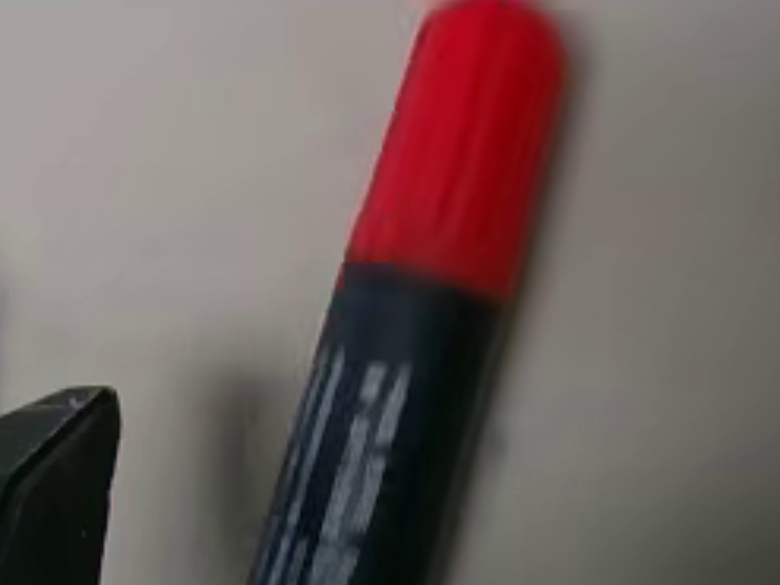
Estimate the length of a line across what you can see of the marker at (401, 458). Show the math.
True size ≈ 2.1 cm
Edge pixels: (293, 427), (472, 479)
Size in pixels = √((472 - 293)² + (479 - 427)²) = 186 px
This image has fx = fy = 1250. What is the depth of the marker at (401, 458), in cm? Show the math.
Depth = focal length × true size / size in pixels = 1250 × 2.1 / 186 = 14.1 cm
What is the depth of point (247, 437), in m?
0.143
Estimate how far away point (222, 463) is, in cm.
14.3
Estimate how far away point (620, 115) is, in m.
0.138
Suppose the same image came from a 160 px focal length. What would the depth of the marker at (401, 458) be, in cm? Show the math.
Depth = focal length × true size / size in pixels = 160 × 2.1 / 186 = 1.8 cm
